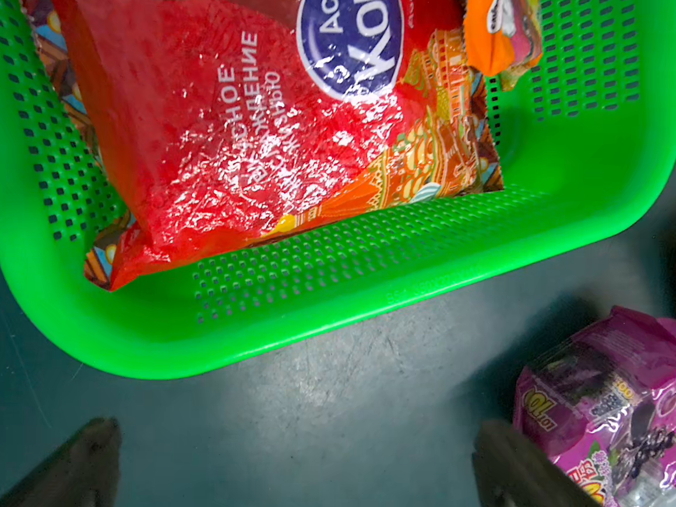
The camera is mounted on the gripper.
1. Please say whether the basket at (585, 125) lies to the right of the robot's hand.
Yep
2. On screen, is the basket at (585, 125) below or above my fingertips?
Above
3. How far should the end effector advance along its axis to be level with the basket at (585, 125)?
20.8 centimetres
